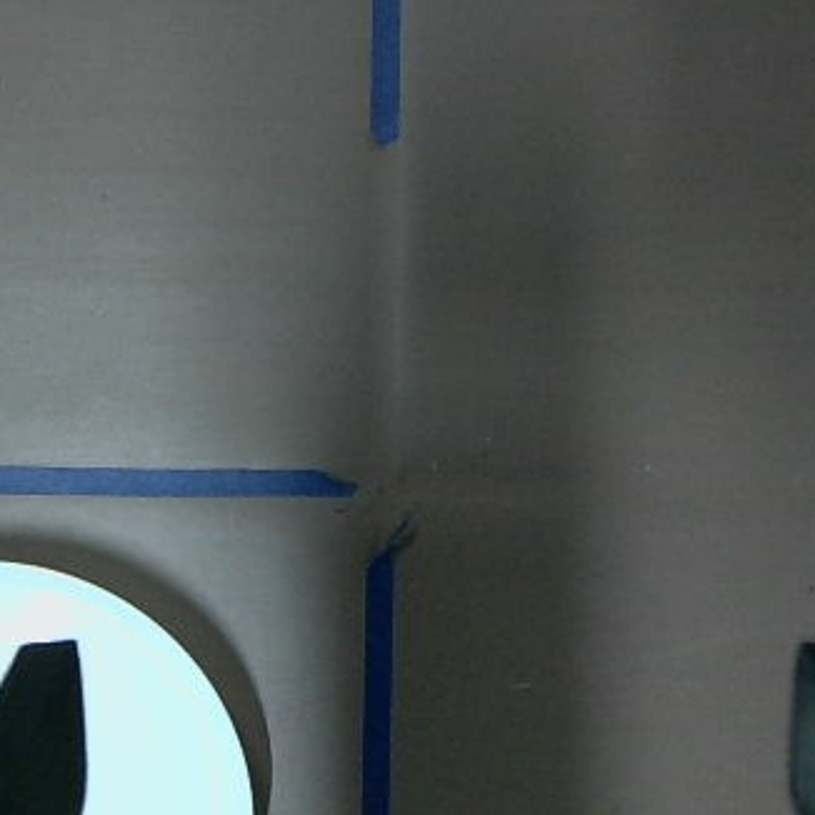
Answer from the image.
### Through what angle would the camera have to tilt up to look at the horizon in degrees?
80°

